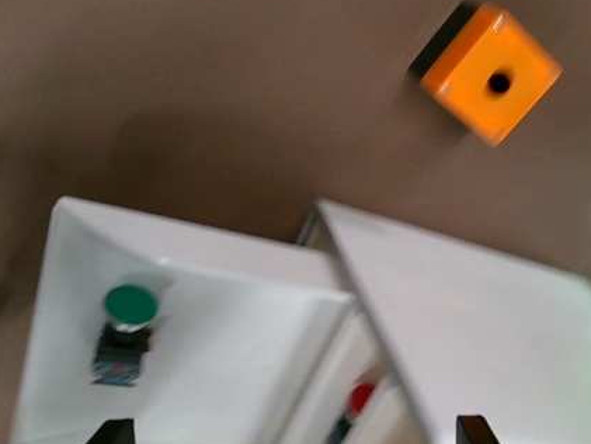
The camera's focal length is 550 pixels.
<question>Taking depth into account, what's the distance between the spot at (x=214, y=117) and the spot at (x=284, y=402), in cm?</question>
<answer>27.2</answer>
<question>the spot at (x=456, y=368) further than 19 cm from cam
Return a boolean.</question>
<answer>true</answer>
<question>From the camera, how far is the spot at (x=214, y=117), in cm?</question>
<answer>45.0</answer>
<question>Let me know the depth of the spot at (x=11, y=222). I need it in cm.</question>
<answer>46.9</answer>
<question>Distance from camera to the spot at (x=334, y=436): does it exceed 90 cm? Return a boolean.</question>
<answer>false</answer>
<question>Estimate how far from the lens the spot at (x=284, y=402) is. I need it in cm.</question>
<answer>51.7</answer>
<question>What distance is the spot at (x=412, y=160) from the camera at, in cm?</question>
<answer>50.1</answer>
